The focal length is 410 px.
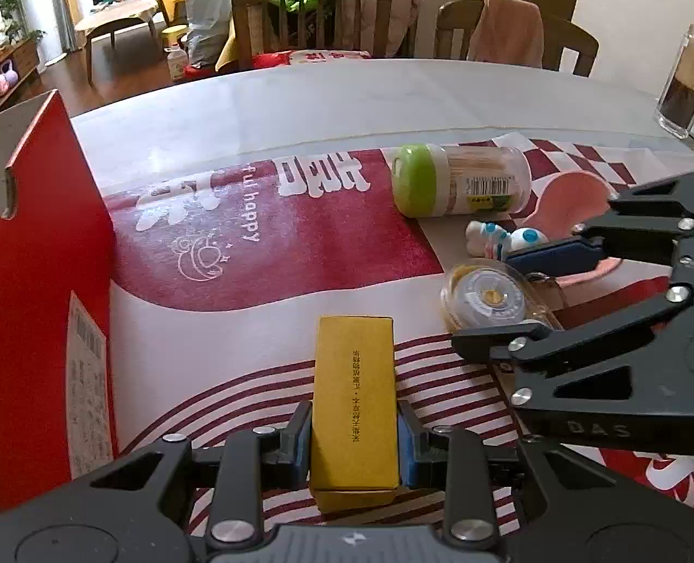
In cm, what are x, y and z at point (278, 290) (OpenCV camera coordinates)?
(-3.6, 0.4, 21.3)

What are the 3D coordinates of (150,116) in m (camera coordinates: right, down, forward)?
(-0.194, -0.167, 0.351)

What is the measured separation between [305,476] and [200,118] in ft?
1.100

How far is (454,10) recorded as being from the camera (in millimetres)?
719

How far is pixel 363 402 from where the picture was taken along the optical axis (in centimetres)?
13.6

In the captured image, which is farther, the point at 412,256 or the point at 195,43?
the point at 195,43

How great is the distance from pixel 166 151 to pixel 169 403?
0.226 metres

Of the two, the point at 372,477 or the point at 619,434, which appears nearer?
the point at 619,434

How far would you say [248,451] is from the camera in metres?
0.089

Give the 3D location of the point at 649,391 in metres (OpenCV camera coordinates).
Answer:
(0.077, 0.026, 0.081)

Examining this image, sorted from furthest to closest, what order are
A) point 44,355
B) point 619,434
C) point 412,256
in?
point 412,256 → point 44,355 → point 619,434

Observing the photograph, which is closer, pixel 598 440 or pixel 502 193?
pixel 598 440

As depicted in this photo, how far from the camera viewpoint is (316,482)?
0.118m

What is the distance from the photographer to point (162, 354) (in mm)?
186

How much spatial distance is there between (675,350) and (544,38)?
3.373ft

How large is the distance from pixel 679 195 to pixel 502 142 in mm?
200

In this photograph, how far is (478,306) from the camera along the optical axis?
0.605 ft

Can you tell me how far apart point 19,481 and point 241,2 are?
3.838ft

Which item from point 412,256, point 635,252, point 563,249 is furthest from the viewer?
point 412,256

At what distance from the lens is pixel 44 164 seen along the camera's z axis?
142 millimetres

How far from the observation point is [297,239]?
0.775 feet

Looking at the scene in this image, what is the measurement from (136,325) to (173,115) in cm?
24.7

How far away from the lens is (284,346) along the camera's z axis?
19.1cm
